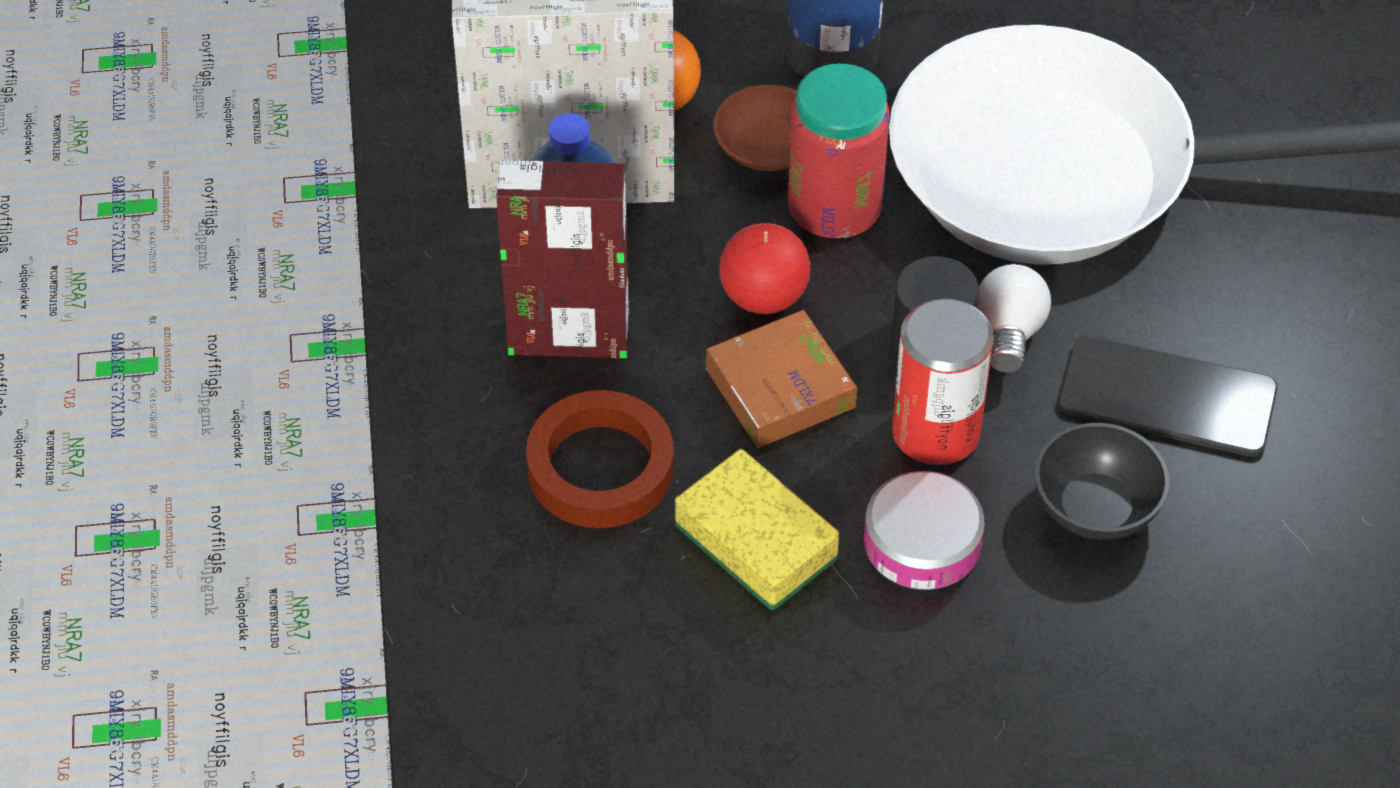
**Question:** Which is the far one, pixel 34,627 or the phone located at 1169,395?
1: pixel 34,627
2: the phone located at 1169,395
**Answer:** 1

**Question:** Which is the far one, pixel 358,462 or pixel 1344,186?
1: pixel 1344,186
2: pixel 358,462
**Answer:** 2

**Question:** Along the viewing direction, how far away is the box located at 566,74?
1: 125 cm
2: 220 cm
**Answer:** 2

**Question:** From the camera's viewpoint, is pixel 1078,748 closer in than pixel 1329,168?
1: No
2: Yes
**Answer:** 2

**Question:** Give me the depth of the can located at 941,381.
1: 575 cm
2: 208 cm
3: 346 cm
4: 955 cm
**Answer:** 2

